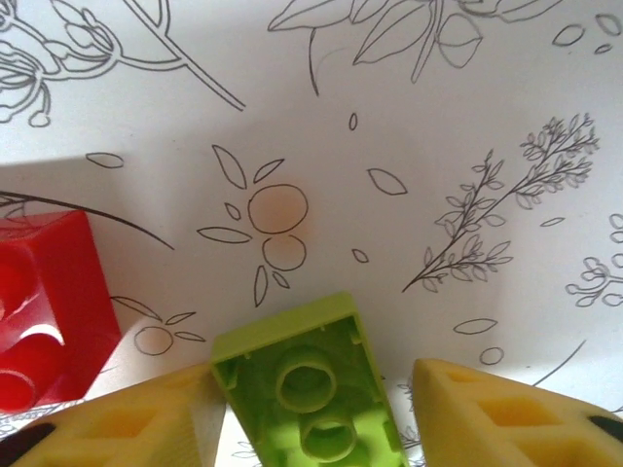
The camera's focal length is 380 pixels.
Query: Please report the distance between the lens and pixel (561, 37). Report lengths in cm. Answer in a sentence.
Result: From the lens, pixel (561, 37) is about 7.7 centimetres away.
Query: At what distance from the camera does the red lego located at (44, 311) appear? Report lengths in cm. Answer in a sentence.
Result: The depth of the red lego located at (44, 311) is 6.7 centimetres.
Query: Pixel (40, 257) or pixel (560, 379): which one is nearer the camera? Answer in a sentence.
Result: Of pixel (40, 257) and pixel (560, 379), the one in front from the camera's view is pixel (40, 257).
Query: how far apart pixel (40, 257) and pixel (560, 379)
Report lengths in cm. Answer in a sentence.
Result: Pixel (40, 257) and pixel (560, 379) are 12.9 centimetres apart.
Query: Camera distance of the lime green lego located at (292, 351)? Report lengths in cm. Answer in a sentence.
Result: The lime green lego located at (292, 351) sits 8.3 centimetres from the camera.
